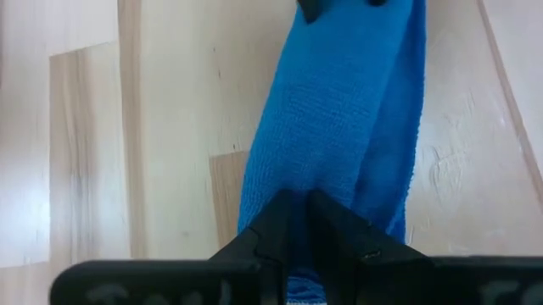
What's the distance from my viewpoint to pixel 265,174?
10.4 centimeters
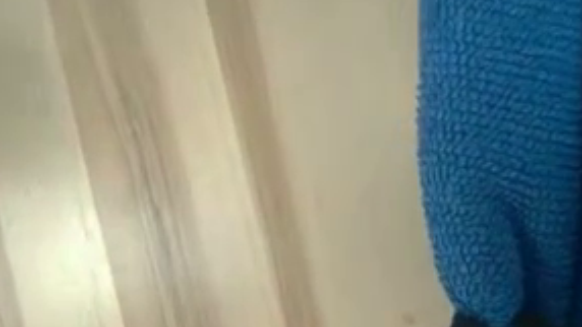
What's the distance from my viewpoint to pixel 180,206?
15.2 centimeters
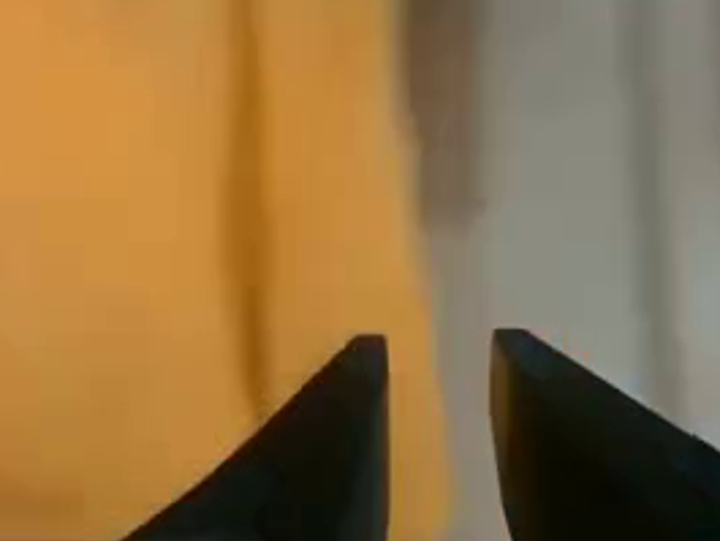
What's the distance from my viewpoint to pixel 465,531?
15.8 centimeters
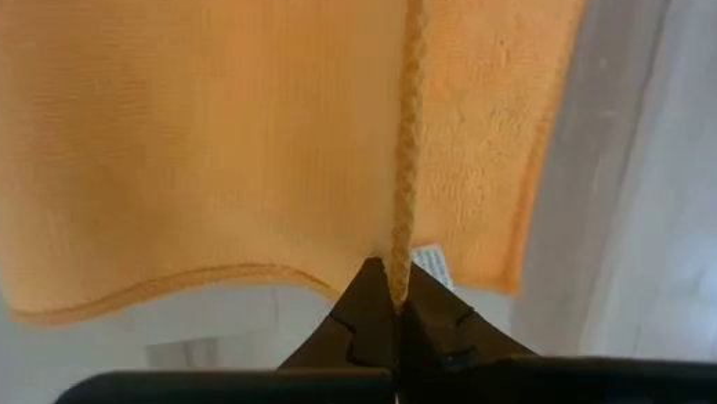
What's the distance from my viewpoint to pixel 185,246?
12.8 centimeters
